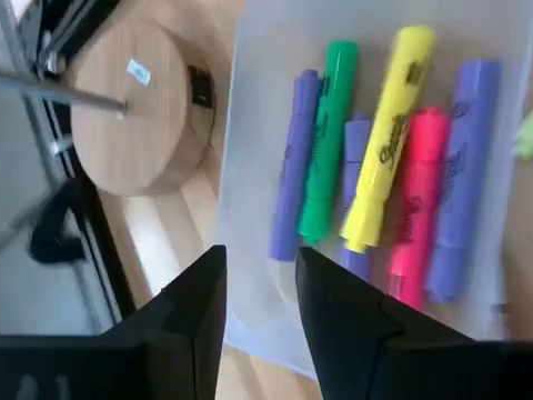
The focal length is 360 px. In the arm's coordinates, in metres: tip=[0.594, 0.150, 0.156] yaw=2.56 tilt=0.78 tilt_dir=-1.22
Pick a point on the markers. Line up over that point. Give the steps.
Markers: at (382, 167)
Where the gripper would land: (383, 251)
Error right in the image ~ 0.006 m
Error up in the image ~ 0.044 m
Image right, in the arm's axes = (cos(yaw), sin(yaw)) = (cos(2.56), sin(2.56)) = (-0.836, 0.549)
Image up, in the arm's axes = (-sin(yaw), cos(yaw)) = (-0.549, -0.836)
Move = error right * image right + error up * image up = 0.006 * (-0.836, 0.549) + 0.044 * (-0.549, -0.836) = (-0.029, -0.033) m
New position = tip + move = (0.594, 0.150) + (-0.029, -0.033) = (0.565, 0.117) m
Distance to move = sqrt((-0.029)**2 + (-0.033)**2) = 0.044 m
Lined up before the move (within 0.02 m)? 0.044 >= 0.02, so no
